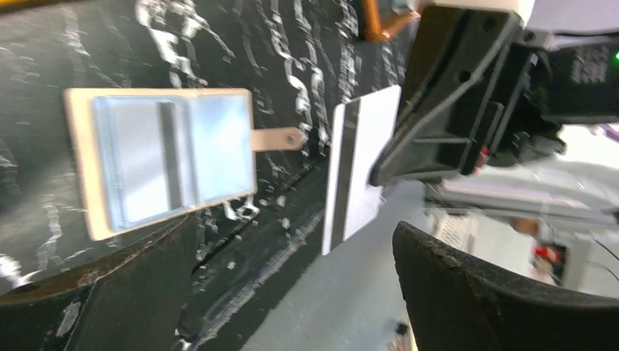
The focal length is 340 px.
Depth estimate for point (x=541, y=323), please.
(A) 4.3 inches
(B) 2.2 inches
B
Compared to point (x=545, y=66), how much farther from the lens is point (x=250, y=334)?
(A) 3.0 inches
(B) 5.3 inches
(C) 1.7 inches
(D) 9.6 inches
B
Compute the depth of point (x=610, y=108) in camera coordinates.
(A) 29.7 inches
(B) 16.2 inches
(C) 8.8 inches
C
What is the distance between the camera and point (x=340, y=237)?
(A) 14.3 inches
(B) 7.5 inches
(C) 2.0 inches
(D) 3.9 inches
B
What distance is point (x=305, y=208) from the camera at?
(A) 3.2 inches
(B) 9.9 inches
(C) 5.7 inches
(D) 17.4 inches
D
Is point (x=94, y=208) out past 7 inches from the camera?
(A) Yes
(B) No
A
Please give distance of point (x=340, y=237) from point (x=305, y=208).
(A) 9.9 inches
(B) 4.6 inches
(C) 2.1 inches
A
